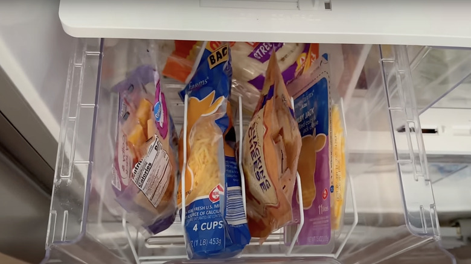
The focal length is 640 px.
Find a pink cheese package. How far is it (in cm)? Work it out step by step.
Pixel: (313, 157)
Endpoints: (313, 243), (315, 61)
Size in the image = sqrt((315 - 313)^2 + (243 - 61)^2) = 182 px
True size ≈ 20.5 cm
Distance from the camera = focal length * true size / size in the image = 640 * 20.5 / 182 = 72.1 cm
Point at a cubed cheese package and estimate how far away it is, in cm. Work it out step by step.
Pixel: (145, 154)
Endpoints: (140, 67), (151, 233)
Size in the image = sqrt((151 - 140)^2 + (233 - 67)^2) = 166 px
True size ≈ 18.0 cm
Distance from the camera = focal length * true size / size in the image = 640 * 18.0 / 166 = 69.4 cm
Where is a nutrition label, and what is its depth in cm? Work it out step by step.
Pixel: (153, 173)
Endpoints: (152, 204), (156, 137)
Size in the image = sqrt((156 - 152)^2 + (204 - 137)^2) = 67 px
True size ≈ 7.1 cm
Distance from the camera = focal length * true size / size in the image = 640 * 7.1 / 67 = 67.8 cm
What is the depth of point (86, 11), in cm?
59.0
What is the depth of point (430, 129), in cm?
91.8
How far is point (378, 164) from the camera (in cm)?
77.3
